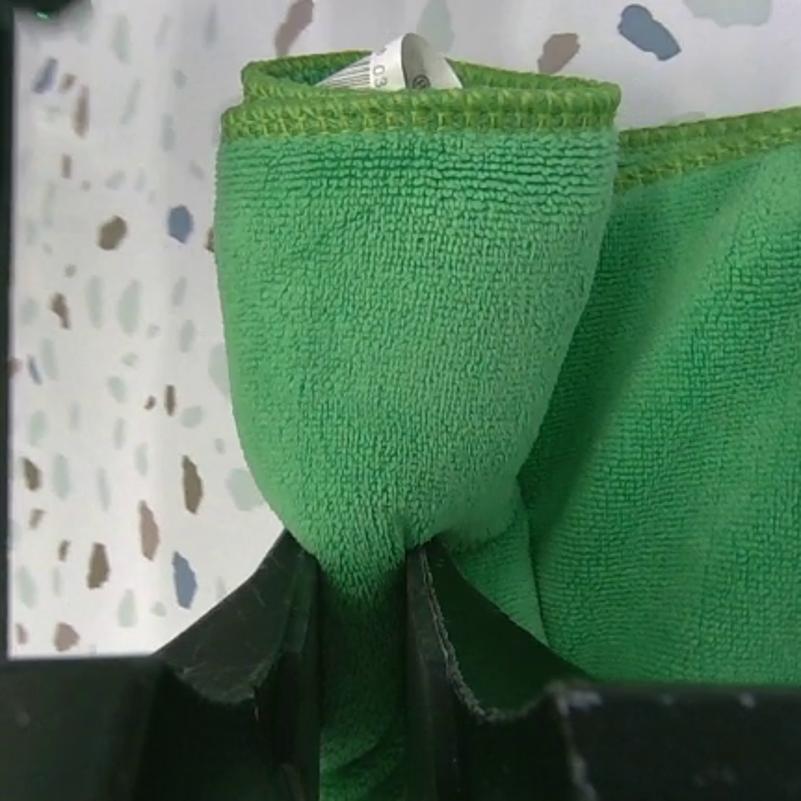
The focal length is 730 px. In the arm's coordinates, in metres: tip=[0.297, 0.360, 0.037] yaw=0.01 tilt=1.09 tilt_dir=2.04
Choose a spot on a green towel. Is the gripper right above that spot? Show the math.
Green towel: pixel (413, 328)
Going straight down, the gripper lands at: (455, 529)
Gap right in the image ≈ 0.035 m, ignoring height (the point only appears left of the landing spot because of the viewpoint)
Gap up in the image ≈ 0.034 m
Image right, in the arm's axes = (cos(yaw), sin(yaw)) = (cos(0.01), sin(0.01)) = (1.000, 0.010)
Image up, in the arm's axes = (-sin(yaw), cos(yaw)) = (-0.010, 1.000)
Move = gap right * image right + gap up * image up = 0.035 * (1.000, 0.010) + 0.034 * (-0.010, 1.000) = (0.035, 0.034) m
Goal = tip + move = (0.297, 0.360) + (0.035, 0.034) = (0.332, 0.394) m
Distance to move = sqrt(0.035^2 + 0.034^2) = 0.049 m
Lined up (within 0.02 m)? 0.049 >= 0.02, so no
